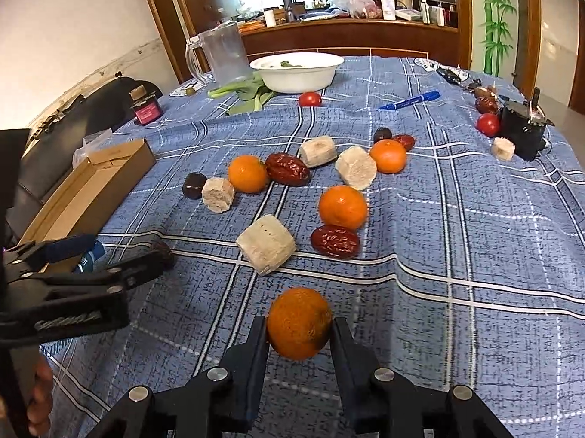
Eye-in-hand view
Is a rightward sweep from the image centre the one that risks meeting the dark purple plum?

no

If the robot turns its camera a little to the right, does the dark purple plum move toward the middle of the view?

no

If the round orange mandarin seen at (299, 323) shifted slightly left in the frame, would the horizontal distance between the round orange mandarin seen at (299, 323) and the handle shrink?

yes

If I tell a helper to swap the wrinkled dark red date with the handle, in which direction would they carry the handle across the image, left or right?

right

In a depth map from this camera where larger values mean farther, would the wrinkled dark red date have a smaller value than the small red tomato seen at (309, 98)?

yes

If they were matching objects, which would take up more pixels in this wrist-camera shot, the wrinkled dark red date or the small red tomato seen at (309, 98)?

the wrinkled dark red date

